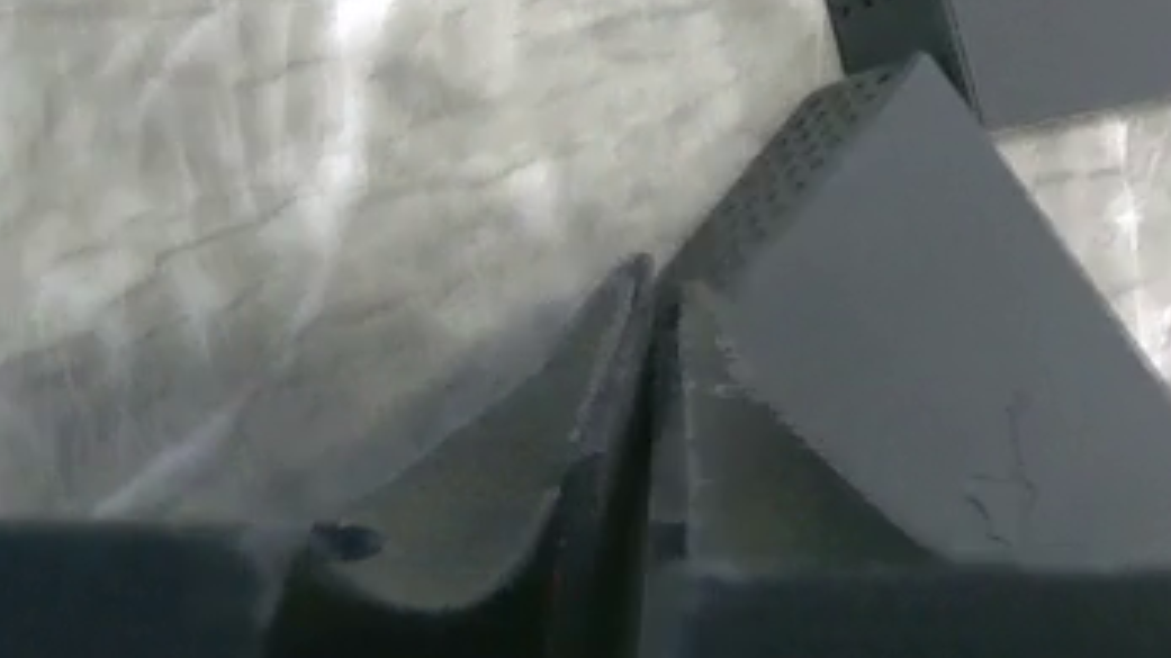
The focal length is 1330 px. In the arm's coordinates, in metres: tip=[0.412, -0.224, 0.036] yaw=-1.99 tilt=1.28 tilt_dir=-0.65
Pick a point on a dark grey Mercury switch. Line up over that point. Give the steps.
Dark grey Mercury switch: at (906, 312)
Going straight down, the gripper lands at: (535, 341)
Gap right in the picture ~ 0.041 m
Gap up in the picture ~ 0.005 m
Picture right, in the arm's axes = (cos(yaw), sin(yaw)) = (cos(-1.99), sin(-1.99)) = (-0.407, -0.913)
Picture up, in the arm's axes = (-sin(yaw), cos(yaw)) = (0.913, -0.407)
Move = gap right * picture right + gap up * picture up = 0.041 * (-0.407, -0.913) + 0.005 * (0.913, -0.407) = (-0.012, -0.039) m
Goal = tip + move = (0.412, -0.224) + (-0.012, -0.039) = (0.400, -0.263) m
Distance to move = sqrt((-0.012)**2 + (-0.039)**2) = 0.041 m
Lined up already (within 0.02 m)? 0.041 >= 0.02, so no
